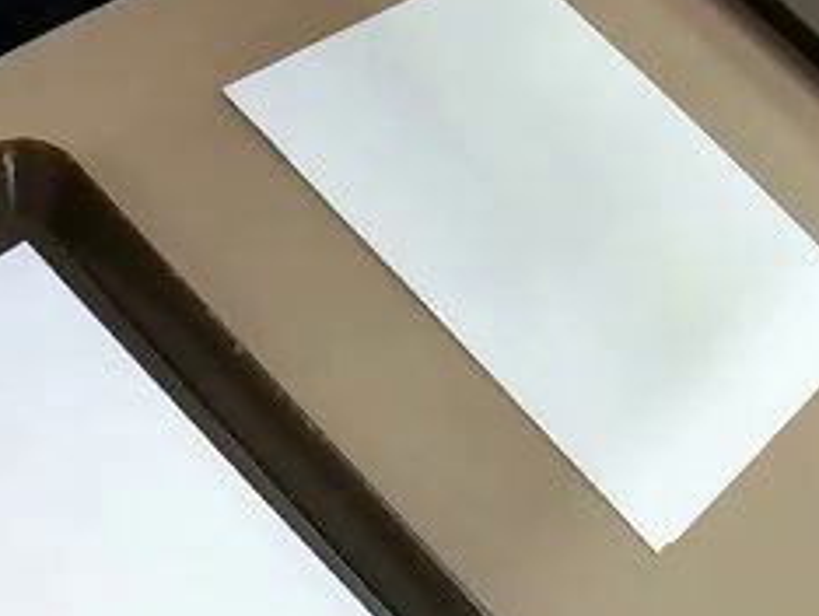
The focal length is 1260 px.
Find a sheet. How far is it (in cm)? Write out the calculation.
Pixel: (565, 222)
Opposite edges: (361, 21), (772, 432)
Size in the image = √((772 - 361)² + (432 - 21)²) = 581 px
Actual size ≈ 29.4 cm
Depth = focal length × actual size / size in the image = 1260 × 29.4 / 581 = 63.8 cm
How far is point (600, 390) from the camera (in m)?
0.57
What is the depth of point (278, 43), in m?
0.61
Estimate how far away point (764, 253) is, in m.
0.65
